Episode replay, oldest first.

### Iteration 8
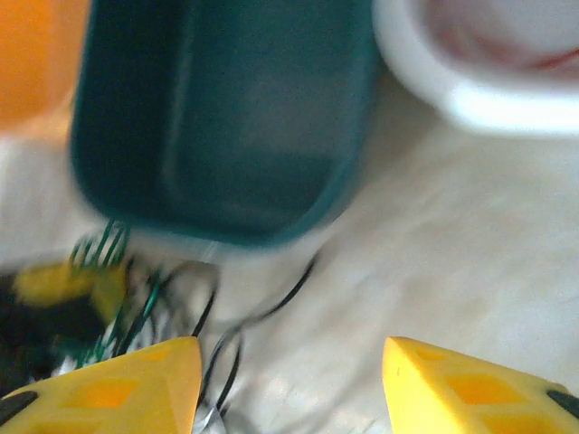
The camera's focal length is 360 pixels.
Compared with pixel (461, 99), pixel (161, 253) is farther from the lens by 13.6 centimeters.
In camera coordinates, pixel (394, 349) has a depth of 8.4 centimeters.

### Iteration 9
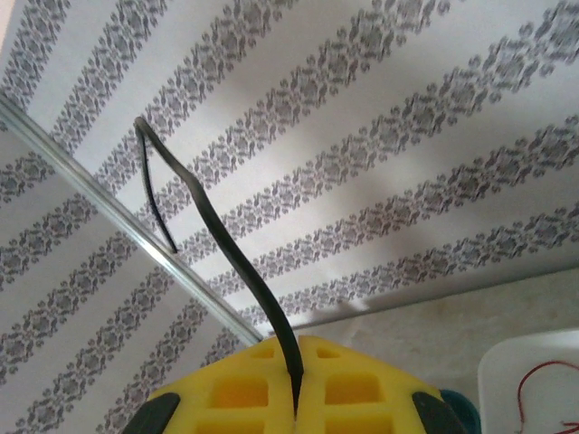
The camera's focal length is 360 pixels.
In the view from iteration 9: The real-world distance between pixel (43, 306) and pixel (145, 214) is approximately 30.3 centimeters.
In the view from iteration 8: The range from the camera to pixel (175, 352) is 8.0 centimeters.
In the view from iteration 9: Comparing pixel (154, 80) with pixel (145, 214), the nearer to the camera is pixel (154, 80).
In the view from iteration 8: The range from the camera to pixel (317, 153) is 20.3 centimeters.
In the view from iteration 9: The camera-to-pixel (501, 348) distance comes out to 47.2 centimeters.
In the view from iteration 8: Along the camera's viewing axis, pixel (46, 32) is 32.5 centimeters out.
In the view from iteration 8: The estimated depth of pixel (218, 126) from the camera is 23.4 centimeters.
